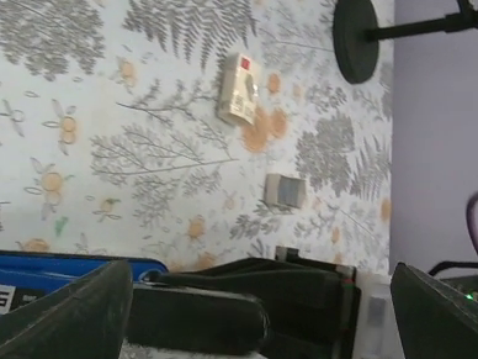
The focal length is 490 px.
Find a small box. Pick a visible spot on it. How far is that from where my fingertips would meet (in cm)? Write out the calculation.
Where the fingertips would meet: at (261, 272), depth ~ 14.9 cm
Small box: at (239, 98), depth ~ 40.0 cm
Forward = object depth - fingertip depth = 40.0 - 14.9 = 25.1 cm
Right of the fingertips ~ -2.1 cm
Down from the fingertips ~ -11.4 cm
Distance = sqrt(forward**2 + right**2 + down**2) = sqrt(25.1**2 + (-2.1)**2 + (-11.4)**2) = 27.6 cm
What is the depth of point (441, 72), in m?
0.75
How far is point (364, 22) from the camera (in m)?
0.61
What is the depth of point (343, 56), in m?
0.58
